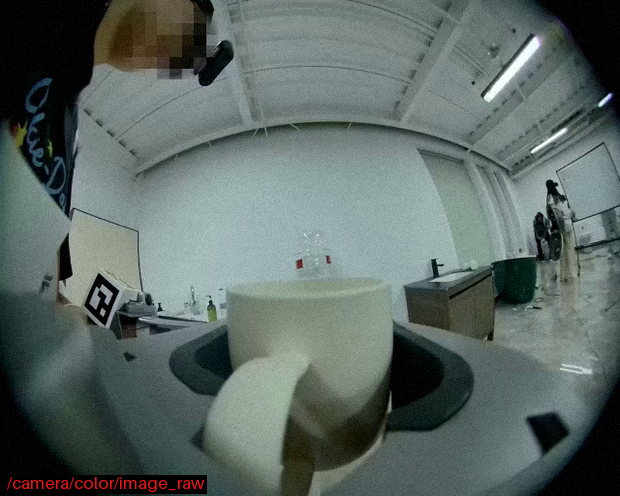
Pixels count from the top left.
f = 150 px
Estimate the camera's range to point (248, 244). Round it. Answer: Roughly 1.2 metres
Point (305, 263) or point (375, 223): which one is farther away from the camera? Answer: Point (375, 223)
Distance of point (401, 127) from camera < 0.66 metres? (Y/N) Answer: N
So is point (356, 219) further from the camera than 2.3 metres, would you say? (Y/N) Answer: N
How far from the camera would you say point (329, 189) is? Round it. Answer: Roughly 1.3 metres
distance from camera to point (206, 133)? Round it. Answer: Roughly 1.3 metres
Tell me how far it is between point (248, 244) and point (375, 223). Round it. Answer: Roughly 1.2 metres
